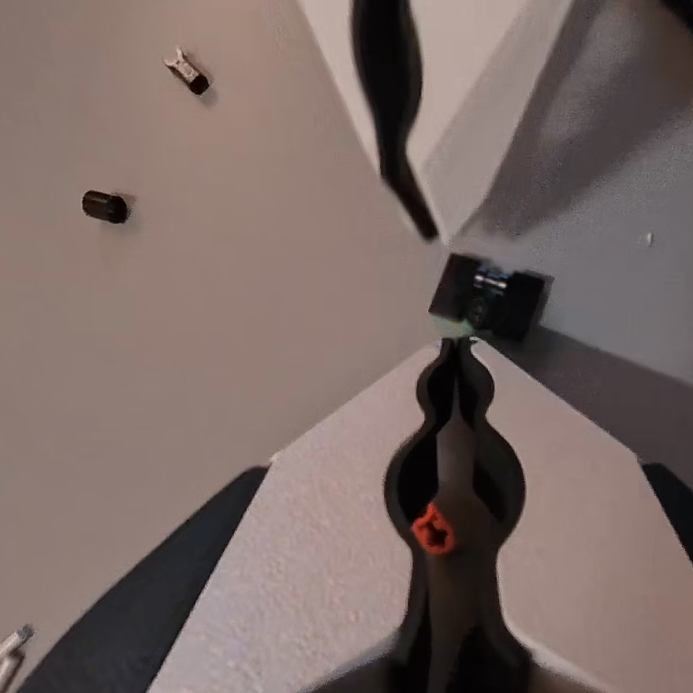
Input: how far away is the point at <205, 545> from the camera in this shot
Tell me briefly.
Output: Looks like 84 millimeters.
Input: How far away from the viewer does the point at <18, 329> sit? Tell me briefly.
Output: 192 millimeters from the camera.
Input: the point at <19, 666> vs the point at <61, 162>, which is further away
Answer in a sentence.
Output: I think the point at <61, 162>.
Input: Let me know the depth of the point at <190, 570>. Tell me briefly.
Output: Approximately 80 millimeters.
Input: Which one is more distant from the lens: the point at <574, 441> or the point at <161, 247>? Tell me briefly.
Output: The point at <161, 247>, I'd say.
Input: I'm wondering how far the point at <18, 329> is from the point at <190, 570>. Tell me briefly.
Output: 134 millimeters or so.
